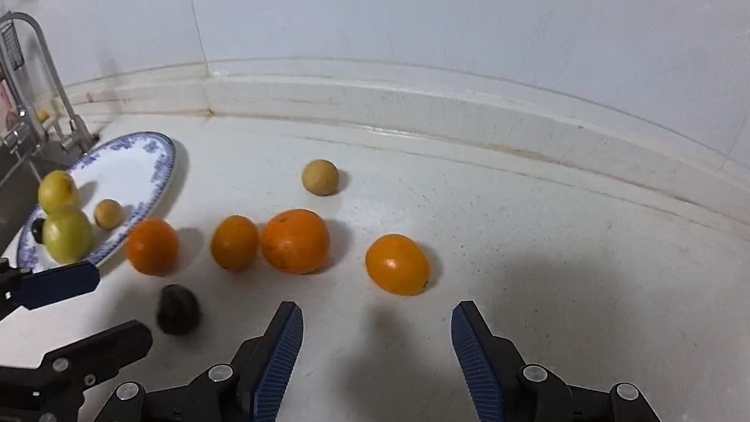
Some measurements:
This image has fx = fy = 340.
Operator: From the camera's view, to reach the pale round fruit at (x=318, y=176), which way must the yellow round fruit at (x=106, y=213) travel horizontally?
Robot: Right.
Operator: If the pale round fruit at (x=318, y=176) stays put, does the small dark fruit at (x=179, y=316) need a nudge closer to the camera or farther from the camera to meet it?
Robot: Farther.
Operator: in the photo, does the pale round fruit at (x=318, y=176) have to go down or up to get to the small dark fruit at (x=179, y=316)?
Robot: Down.
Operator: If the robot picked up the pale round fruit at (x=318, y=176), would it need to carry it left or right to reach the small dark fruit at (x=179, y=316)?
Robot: Left.
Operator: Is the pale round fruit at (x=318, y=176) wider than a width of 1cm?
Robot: Yes.
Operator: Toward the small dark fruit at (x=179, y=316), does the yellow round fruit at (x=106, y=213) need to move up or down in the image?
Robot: Down.
